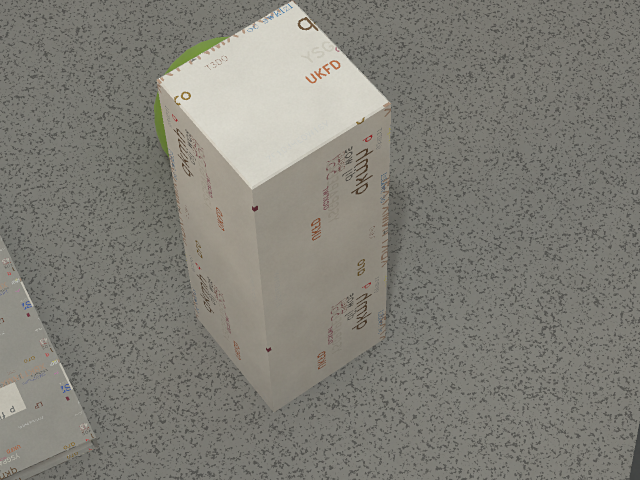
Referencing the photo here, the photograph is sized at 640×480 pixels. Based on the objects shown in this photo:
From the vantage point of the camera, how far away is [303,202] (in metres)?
0.691

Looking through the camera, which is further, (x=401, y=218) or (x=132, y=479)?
(x=401, y=218)

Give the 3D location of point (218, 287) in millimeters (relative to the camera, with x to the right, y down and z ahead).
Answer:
(-46, 22, 783)

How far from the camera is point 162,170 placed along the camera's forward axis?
0.899 metres

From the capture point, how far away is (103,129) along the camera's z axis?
914mm

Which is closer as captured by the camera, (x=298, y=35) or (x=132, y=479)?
(x=298, y=35)

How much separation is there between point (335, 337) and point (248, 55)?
17.0 cm

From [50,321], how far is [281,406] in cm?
12.5

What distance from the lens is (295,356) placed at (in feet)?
2.601

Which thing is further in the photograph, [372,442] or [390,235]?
[390,235]

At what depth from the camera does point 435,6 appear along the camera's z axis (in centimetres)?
95.3

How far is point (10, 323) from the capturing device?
840 millimetres

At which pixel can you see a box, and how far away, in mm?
[282, 200], 679 mm

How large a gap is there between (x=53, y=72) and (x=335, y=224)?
27.4cm

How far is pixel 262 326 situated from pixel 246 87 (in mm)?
122

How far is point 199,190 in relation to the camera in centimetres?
72.1

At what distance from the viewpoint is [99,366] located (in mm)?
839

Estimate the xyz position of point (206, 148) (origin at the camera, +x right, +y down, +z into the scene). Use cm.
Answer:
(-4.5, -3.6, 67.9)
